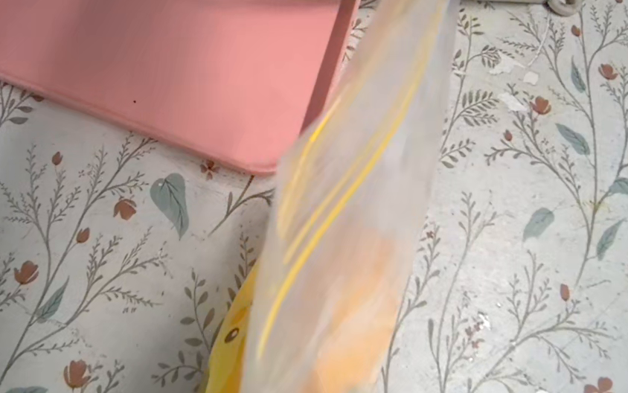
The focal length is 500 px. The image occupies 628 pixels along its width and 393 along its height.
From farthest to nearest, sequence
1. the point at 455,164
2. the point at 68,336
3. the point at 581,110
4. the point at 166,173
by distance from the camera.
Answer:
the point at 581,110 > the point at 455,164 > the point at 166,173 > the point at 68,336

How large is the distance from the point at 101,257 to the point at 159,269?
1.19 inches

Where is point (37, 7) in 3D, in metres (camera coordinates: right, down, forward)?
(-0.168, -0.108, 0.276)

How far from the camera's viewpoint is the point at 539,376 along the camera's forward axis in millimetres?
274

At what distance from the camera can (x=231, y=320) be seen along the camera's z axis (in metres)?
0.24

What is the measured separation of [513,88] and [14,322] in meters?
0.31

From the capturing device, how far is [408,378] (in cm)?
26.0

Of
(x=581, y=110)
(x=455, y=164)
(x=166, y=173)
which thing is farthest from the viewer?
(x=581, y=110)

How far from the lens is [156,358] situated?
0.24 metres

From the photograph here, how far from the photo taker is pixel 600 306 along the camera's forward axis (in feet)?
0.96

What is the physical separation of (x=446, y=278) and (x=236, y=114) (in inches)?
5.51

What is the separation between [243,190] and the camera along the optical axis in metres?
0.27

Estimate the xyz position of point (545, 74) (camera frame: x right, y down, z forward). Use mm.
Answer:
(142, -73, 333)

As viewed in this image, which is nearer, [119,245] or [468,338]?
[119,245]

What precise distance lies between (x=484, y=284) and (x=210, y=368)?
15.0 cm

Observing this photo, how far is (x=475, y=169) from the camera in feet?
1.00

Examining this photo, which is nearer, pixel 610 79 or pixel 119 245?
pixel 119 245

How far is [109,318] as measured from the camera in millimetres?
238

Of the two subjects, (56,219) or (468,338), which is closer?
(56,219)

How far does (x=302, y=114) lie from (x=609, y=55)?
0.21 metres

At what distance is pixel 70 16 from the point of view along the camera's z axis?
0.28 metres

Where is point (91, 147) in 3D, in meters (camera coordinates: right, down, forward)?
(-0.123, -0.025, 0.259)

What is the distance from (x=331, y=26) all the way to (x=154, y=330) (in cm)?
19.6
